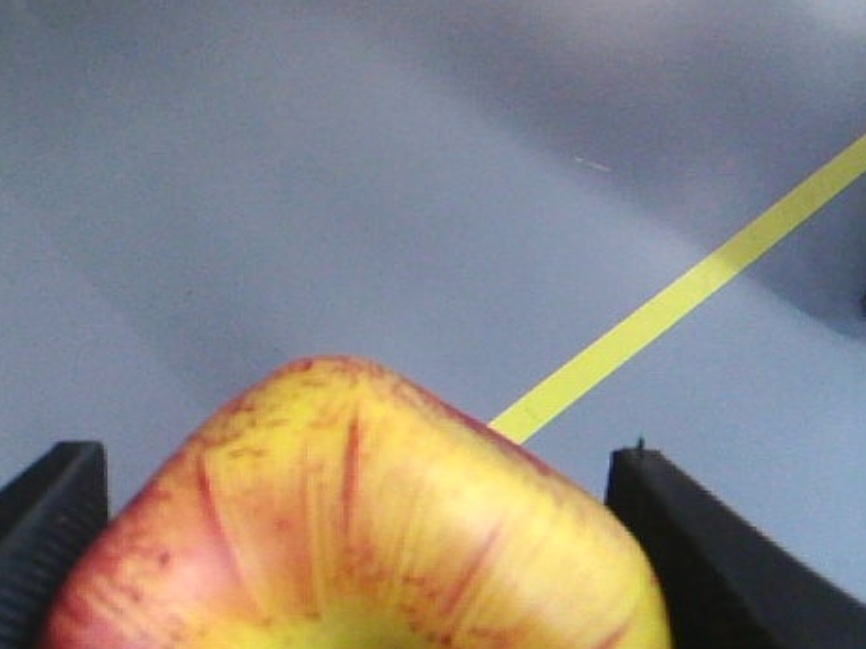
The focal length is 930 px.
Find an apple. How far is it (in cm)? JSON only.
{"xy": [349, 574], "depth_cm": 8.9}
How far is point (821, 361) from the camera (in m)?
1.348
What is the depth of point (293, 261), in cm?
158.8
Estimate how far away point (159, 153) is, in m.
1.832
